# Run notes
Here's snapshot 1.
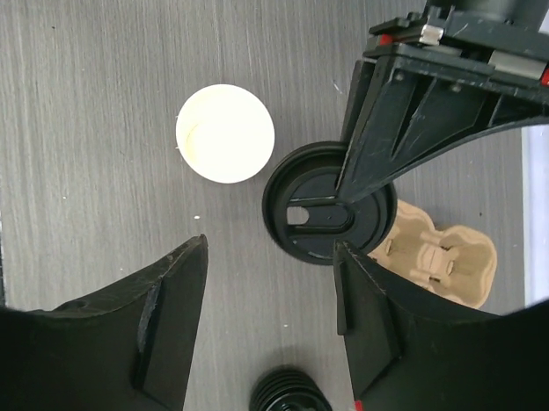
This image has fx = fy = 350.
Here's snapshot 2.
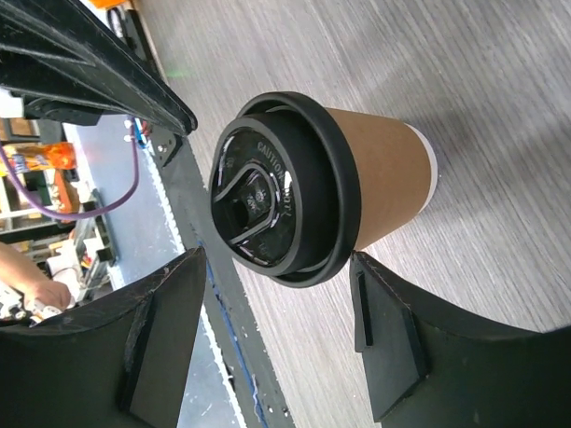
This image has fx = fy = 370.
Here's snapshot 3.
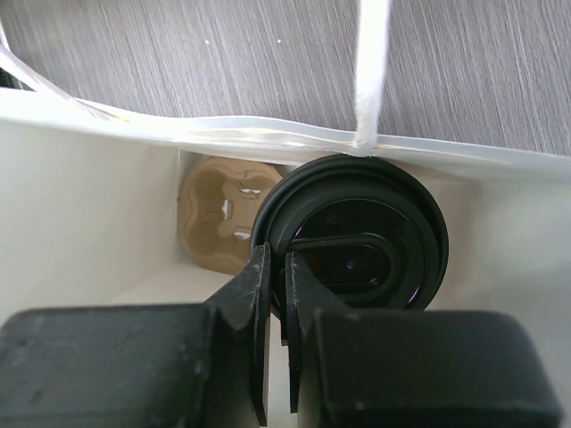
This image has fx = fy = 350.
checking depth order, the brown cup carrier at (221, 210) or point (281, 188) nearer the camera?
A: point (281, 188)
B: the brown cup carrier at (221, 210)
A
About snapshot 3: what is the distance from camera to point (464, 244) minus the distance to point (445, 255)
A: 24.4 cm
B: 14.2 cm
B
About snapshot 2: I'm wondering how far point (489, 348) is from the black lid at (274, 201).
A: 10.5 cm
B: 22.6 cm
A
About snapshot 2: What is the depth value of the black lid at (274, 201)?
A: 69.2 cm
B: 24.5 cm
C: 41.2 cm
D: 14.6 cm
D
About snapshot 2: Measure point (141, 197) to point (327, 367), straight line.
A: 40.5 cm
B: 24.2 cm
A
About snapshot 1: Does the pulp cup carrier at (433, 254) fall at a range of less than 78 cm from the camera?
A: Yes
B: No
A
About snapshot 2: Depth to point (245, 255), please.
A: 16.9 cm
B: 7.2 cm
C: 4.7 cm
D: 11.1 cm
A
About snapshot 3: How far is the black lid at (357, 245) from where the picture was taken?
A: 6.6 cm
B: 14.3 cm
B
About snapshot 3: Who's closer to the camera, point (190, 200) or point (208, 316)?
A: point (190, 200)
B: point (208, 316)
B
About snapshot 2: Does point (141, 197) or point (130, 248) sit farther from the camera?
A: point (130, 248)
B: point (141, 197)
A
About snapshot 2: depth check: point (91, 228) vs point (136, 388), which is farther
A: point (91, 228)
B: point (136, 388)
A
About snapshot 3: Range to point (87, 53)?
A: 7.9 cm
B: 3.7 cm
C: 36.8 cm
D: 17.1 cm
C
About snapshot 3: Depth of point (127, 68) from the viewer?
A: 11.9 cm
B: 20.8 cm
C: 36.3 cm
C
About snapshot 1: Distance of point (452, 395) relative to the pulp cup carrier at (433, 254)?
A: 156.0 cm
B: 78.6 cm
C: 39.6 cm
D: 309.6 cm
C
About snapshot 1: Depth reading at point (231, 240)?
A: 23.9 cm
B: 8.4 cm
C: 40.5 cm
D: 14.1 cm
C
